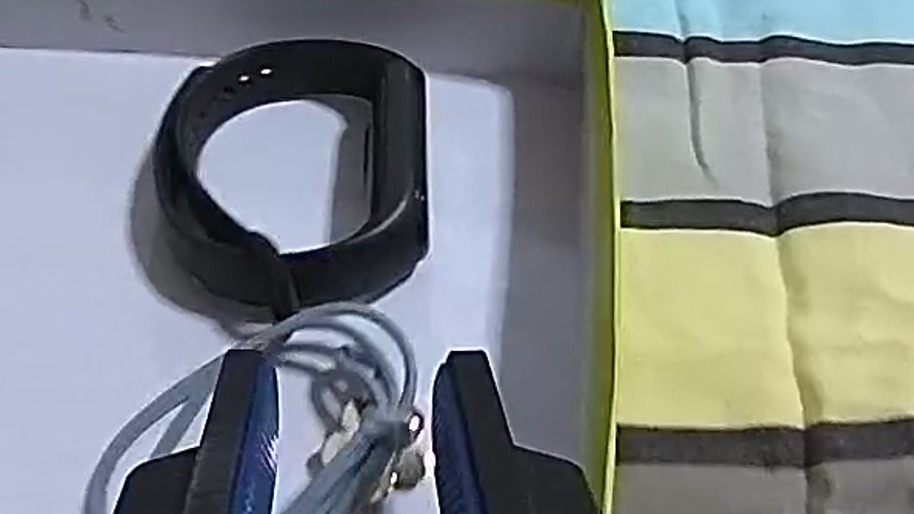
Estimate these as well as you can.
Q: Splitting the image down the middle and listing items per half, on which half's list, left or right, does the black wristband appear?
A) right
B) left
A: B) left
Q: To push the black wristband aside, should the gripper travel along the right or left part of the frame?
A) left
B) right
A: A) left
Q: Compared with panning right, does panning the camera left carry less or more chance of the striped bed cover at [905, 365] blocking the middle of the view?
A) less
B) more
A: A) less
